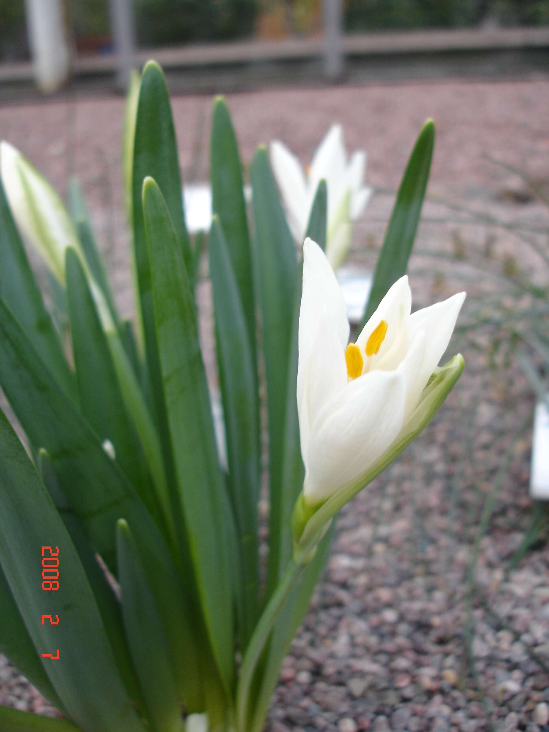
Looking at this picture, how long is the strap-shaped green leaf at (190, 427)?
Answer:
10.5 centimetres
Out of the white petal at (318, 308) and the strap-shaped green leaf at (190, 427), which is closer in?
Answer:
the white petal
